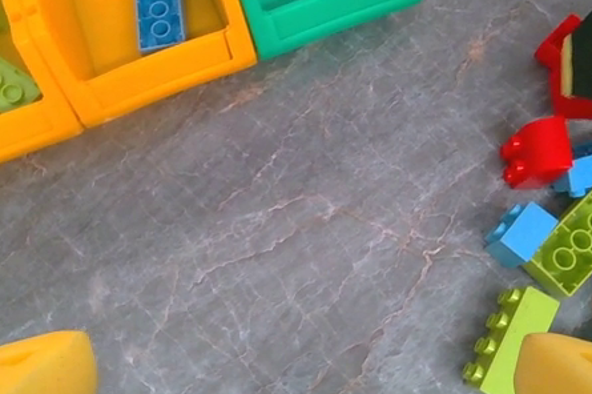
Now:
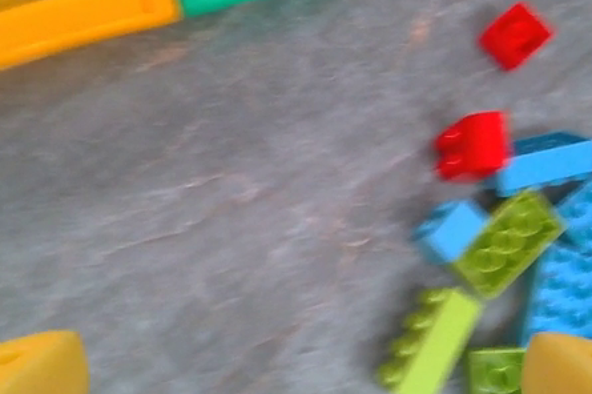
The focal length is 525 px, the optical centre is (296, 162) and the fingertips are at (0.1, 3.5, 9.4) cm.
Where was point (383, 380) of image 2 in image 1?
[471, 377]
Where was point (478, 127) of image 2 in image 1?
[540, 133]
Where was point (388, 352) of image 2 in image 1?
[474, 351]
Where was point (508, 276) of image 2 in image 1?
[587, 273]
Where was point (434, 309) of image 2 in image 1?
[511, 309]
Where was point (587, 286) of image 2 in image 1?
out of view
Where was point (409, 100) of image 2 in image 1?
[472, 115]
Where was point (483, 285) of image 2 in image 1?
[562, 283]
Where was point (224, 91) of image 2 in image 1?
[300, 121]
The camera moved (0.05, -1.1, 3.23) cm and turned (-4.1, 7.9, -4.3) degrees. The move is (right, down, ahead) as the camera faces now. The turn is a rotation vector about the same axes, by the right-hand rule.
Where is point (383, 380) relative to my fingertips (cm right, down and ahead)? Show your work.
Match in image 1: (471, 377)
Lens distortion: small
Corrected for the turn = (471, 377) rotated by (4.1, -7.9, 4.3) degrees = (376, 337)
Parallax in y = 337 - 380 = -43 px
Pixels from centre = 337 - 162 = 175 px
Depth = (focal length * move down - pixels from centre * move ahead) / parallax = (525 * (-1.1) - 175 * 3.23) / (-43) = (-577.5 - 565.25) / (-43) = -1142.75 / (-43) = 26.6 cm
Right of the camera = (x - centre x) * depth / focal length = (383 - 296) * 26.6 / 525 = 4.4 cm
Down from the camera = (y - centre y) * depth / focal length = (380 - 162) * 26.6 / 525 = 11.0 cm
Offset = (right, down, depth) - fingertips = (4.4, 11.0, 26.6) - (0.1, 3.5, 9.4) = (4.3, 7.5, 17.2) cm
Is that point where the fingertips would close? no
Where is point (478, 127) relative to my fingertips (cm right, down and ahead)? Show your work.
Match in image 1: (540, 133)
Lens distortion: small
Corrected for the turn = (540, 133) rotated by (4.1, -7.9, 4.3) degrees = (461, 113)
Parallax in x = 461 - 478 = -17 px
Pixels from centre = 461 - 296 = 165 px
Depth = (focal length * move right - pixels from centre * move ahead) / parallax = (525 * 0.05 - 165 * 3.23) / (-17) = (26.25 - 532.95) / (-17) = -506.7 / (-17) = 29.8 cm
Right of the camera = (x - centre x) * depth / focal length = (478 - 296) * 29.8 / 525 = 10.3 cm
Down from the camera = (y - centre y) * depth / focal length = (127 - 162) * 29.8 / 525 = -2.0 cm
Offset = (right, down, depth) - fingertips = (10.3, -2.0, 29.8) - (0.1, 3.5, 9.4) = (10.2, -5.5, 20.4) cm
Is that point where the fingertips would close? no
